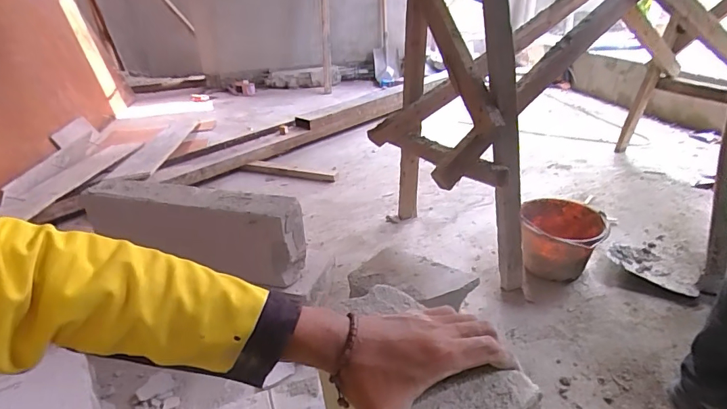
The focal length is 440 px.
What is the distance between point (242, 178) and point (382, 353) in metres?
1.755

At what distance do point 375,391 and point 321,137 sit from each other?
219.2 cm

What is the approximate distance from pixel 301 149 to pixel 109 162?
0.919 m

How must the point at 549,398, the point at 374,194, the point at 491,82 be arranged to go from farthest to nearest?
the point at 374,194, the point at 491,82, the point at 549,398

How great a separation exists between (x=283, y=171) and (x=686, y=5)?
1.515m

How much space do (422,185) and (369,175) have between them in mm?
256

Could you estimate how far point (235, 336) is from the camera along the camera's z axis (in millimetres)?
333

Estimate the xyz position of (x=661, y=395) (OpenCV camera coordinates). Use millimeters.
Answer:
(586, 376, 866)

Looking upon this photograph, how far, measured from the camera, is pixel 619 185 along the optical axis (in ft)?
5.870

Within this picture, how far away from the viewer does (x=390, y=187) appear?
1.800m

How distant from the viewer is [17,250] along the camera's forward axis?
292 mm

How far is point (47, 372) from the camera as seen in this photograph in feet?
2.710

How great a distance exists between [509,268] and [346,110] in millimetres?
1629

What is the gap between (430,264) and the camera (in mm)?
1144

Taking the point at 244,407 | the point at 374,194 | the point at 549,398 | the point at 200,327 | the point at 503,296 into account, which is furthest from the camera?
the point at 374,194

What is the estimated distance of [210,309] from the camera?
13.10 inches

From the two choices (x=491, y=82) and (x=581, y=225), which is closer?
(x=491, y=82)

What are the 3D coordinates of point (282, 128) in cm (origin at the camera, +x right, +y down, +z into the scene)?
(-41.9, -39.1, 228.3)

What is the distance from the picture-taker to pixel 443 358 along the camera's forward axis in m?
0.339

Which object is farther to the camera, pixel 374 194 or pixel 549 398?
pixel 374 194

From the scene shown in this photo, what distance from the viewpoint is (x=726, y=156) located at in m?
1.079

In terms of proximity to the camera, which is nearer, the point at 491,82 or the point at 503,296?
the point at 491,82

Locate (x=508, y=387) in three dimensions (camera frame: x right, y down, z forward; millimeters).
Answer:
(114, 143, 345)
